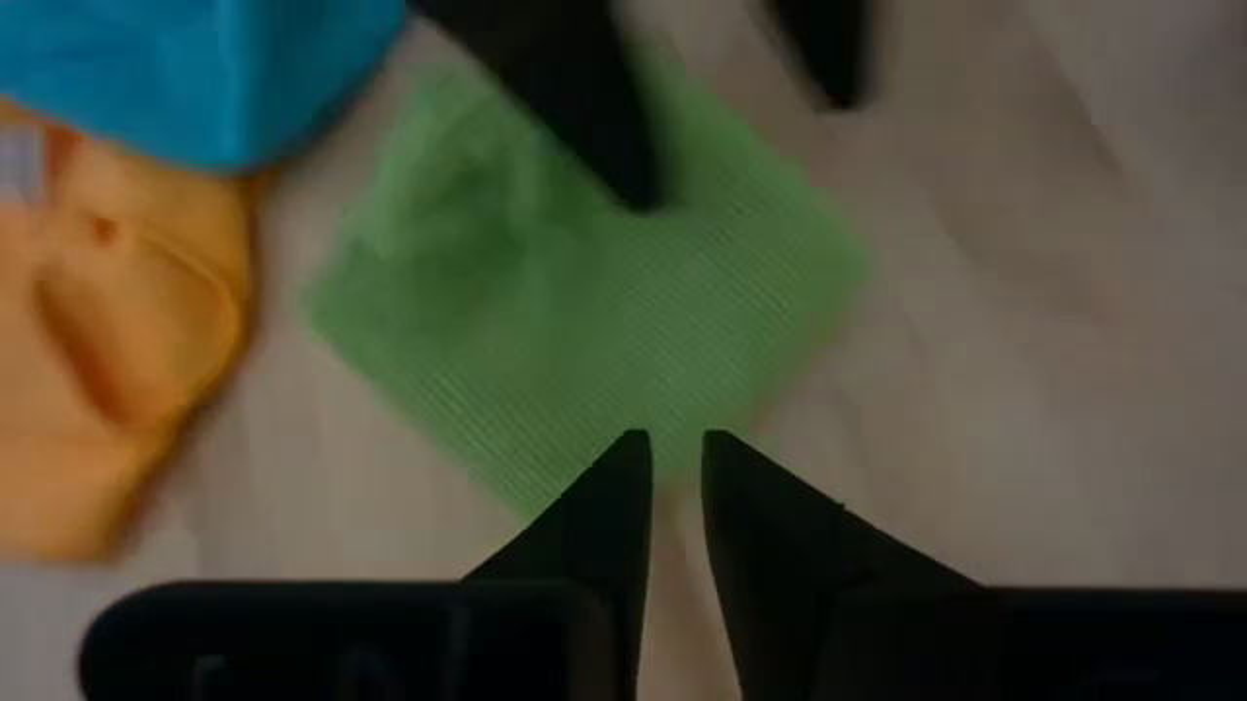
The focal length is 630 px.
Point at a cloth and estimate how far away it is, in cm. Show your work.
Position in the image: (123, 232)
Opposite edges: (125, 152), (125, 518)
Size in pixels = 518 - 152 = 366 px
Physical size: about 11.7 cm
Distance = focal length * physical size / size in pixels = 630 * 11.7 / 366 = 20.1 cm
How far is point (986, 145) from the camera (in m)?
0.173
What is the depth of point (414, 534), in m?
0.174
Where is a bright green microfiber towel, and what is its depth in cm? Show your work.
Position in the image: (556, 320)
Opposite edges: (430, 431), (718, 101)
Size in pixels = sqrt((718 - 430)^2 + (431 - 101)^2) = 438 px
Physical size: about 12.9 cm
Distance = focal length * physical size / size in pixels = 630 * 12.9 / 438 = 18.6 cm
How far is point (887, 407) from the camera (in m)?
0.161
